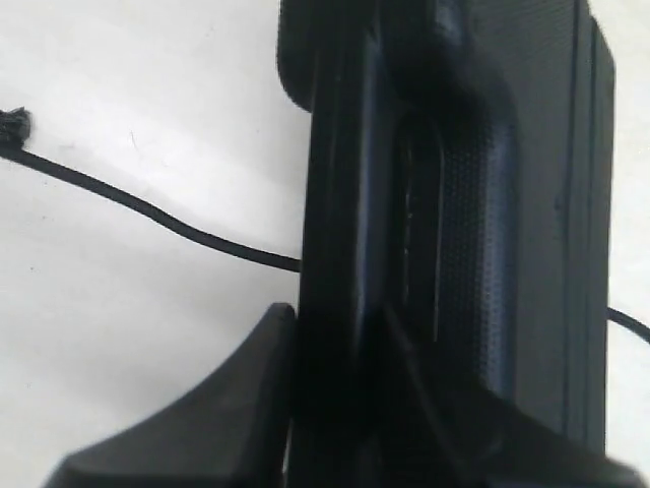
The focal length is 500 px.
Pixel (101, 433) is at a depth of 26.9 cm.
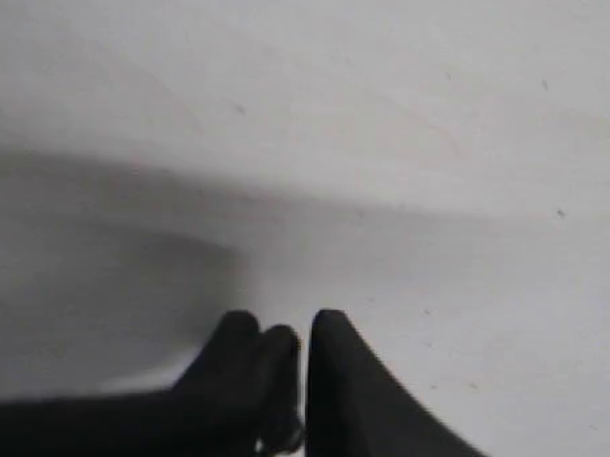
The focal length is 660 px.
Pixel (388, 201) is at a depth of 14.0 cm.
